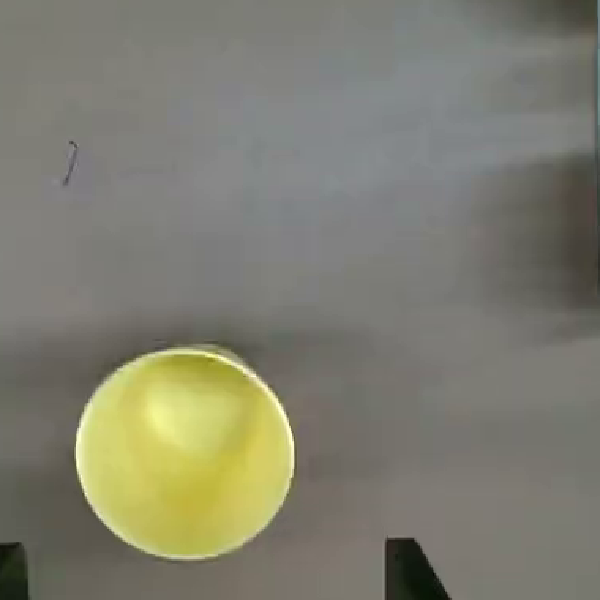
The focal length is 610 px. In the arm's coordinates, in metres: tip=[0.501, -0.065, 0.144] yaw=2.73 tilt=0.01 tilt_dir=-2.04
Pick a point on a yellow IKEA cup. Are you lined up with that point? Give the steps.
Yellow IKEA cup: pixel (183, 450)
Where the gripper would land: (228, 416)
Offset right in the picture ≈ -0.021 m
Offset up in the picture ≈ -0.017 m
Picture right, in the arm's axes = (cos(yaw), sin(yaw)) = (cos(2.73), sin(2.73)) = (-0.916, 0.400)
Picture up, in the arm's axes = (-sin(yaw), cos(yaw)) = (-0.400, -0.916)
Move = offset right × picture right + offset up × picture up = -0.021 × (-0.916, 0.400) + (-0.017) × (-0.400, -0.916) = (0.026, 0.007) m
New position = tip + move = (0.501, -0.065) + (0.026, 0.007) = (0.527, -0.058) m
Distance to move = √(0.026² + 0.007²) = 0.027 m
Lined up (within 0.02 m)? 0.027 ≥ 0.02, so no
